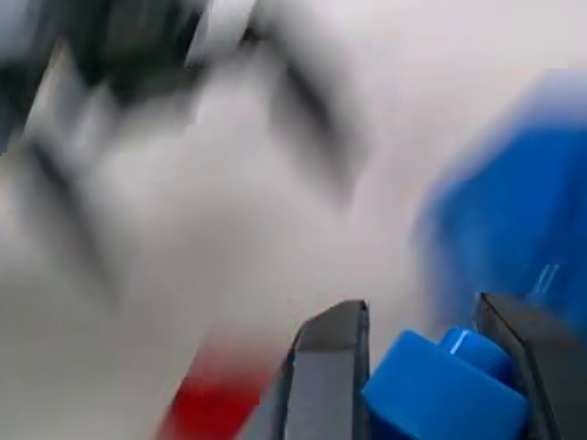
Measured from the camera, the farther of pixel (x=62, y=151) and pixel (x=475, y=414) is pixel (x=62, y=151).
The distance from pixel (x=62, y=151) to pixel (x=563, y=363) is 19.7 cm.
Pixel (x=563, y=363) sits 7.5 cm from the camera.
